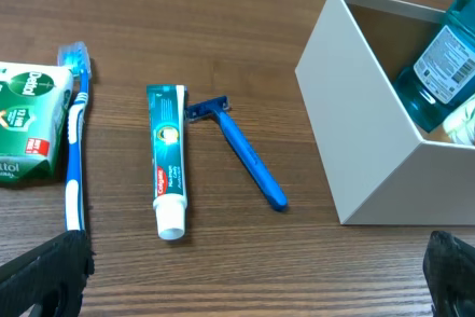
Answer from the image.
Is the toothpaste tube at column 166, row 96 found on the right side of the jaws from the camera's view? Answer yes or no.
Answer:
No.
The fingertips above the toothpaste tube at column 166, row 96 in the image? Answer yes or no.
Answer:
No.
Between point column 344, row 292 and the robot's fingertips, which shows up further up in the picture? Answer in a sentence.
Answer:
In the picture, the robot's fingertips appear further up.
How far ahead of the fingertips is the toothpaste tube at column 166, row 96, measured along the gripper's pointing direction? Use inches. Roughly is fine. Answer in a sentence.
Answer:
The along-axis distance from the fingertips to the toothpaste tube at column 166, row 96 works out to 8 in.
